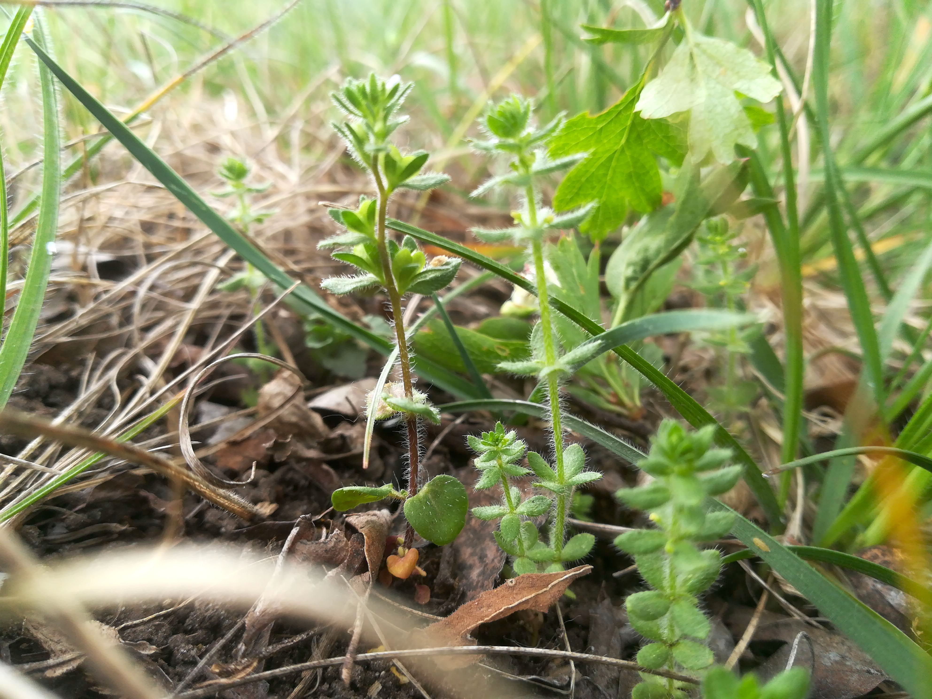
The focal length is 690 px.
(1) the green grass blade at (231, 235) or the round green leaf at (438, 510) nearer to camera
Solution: the round green leaf
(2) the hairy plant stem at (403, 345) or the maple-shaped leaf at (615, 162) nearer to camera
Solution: the hairy plant stem
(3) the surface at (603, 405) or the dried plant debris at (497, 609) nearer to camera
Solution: the dried plant debris at (497, 609)
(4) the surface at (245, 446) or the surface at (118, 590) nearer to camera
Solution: the surface at (118, 590)
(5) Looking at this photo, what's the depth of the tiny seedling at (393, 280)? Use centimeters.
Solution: 8.9 cm
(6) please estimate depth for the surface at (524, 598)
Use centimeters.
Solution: 9.0 cm
